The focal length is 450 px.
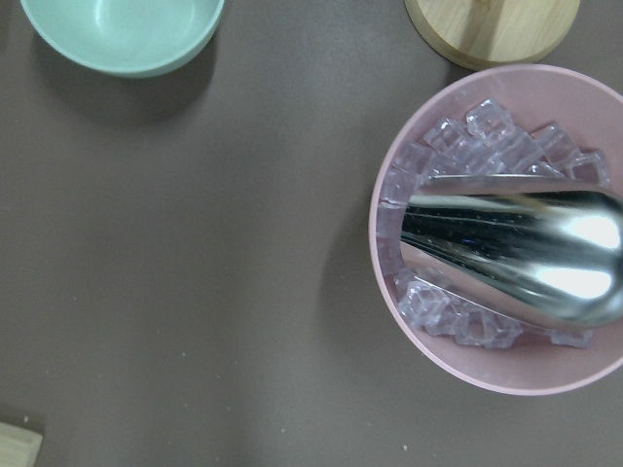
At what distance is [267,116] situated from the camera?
1.139 feet

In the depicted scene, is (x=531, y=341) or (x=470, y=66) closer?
(x=531, y=341)

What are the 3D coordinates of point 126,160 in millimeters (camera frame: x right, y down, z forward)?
(-142, -55, 342)

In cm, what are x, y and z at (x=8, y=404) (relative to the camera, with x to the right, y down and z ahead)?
(-23.2, 13.1, 34.0)

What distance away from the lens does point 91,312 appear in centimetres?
34.3

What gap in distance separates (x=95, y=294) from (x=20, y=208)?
85 millimetres

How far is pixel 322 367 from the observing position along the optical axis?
354 millimetres

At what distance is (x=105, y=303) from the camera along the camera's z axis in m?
0.34

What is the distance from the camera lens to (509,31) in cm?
34.1

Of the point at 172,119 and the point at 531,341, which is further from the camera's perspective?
the point at 172,119

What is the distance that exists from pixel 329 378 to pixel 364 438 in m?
0.06

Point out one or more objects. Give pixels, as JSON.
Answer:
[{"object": "steel scoop", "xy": [526, 253]}, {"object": "pink bowl", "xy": [506, 374]}]

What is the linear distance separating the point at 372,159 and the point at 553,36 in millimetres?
166

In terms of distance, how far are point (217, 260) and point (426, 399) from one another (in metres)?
0.20

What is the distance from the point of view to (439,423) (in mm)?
360

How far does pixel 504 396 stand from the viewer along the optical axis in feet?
1.19

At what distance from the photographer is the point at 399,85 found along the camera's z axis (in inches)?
13.86
